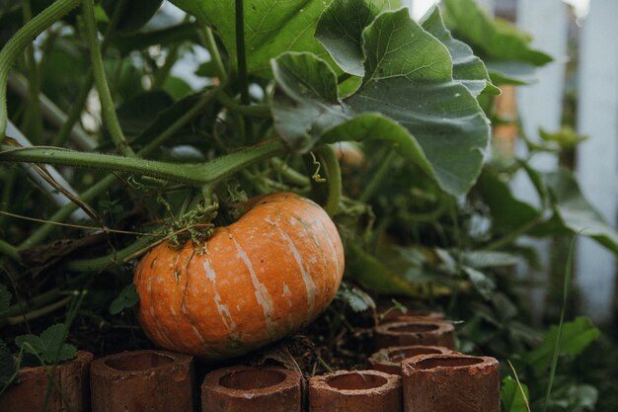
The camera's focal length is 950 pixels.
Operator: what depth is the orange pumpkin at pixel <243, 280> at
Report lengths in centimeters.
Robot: 86.5
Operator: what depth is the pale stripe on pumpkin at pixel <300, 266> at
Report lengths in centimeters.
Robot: 88.1
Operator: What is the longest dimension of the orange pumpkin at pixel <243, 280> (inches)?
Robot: 7.8
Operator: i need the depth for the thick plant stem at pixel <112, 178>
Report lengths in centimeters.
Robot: 101.1
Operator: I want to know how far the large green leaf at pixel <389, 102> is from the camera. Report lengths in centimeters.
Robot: 85.3
